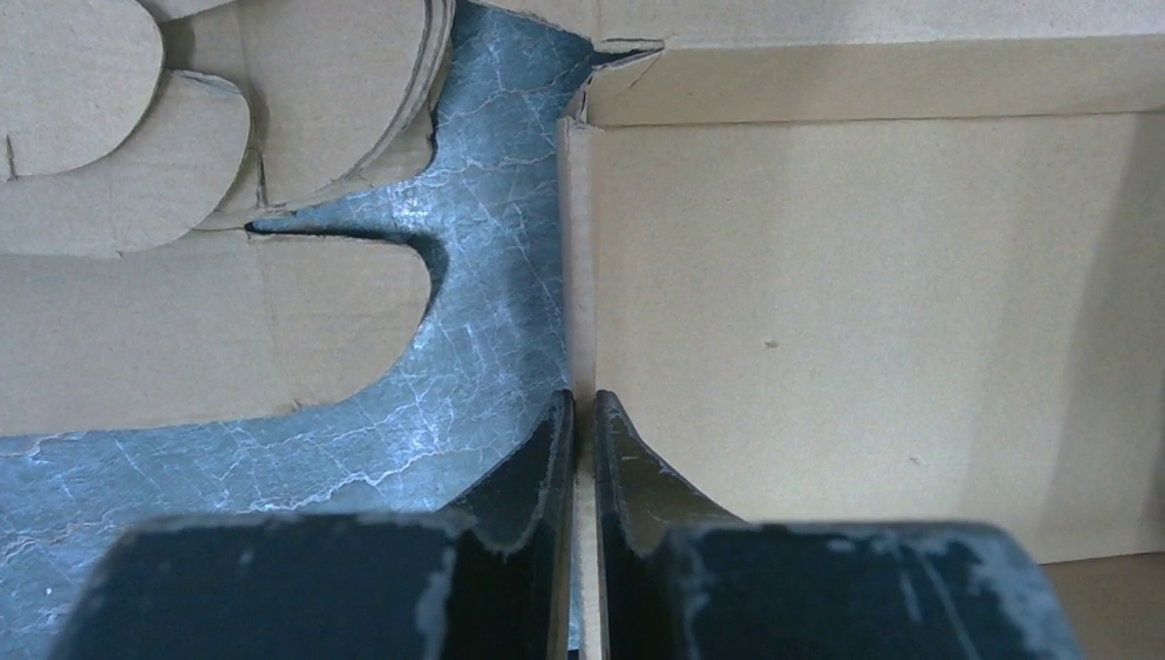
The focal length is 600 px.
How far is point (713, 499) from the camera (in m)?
0.216
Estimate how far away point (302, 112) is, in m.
0.146
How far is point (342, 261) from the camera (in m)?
0.170
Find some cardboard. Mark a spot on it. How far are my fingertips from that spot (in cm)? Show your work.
Where the fingertips would meet: at (584, 406), depth ≈ 14.9 cm
Cardboard: at (228, 326), depth ≈ 17.8 cm
Forward = object depth - fingertip depth = 17.8 - 14.9 = 2.9 cm
Right of the fingertips ≈ -10.8 cm
Down from the fingertips ≈ -2.0 cm
Total distance = sqrt(forward^2 + right^2 + down^2) = sqrt(2.9^2 + (-10.8)^2 + (-2.0)^2) = 11.4 cm
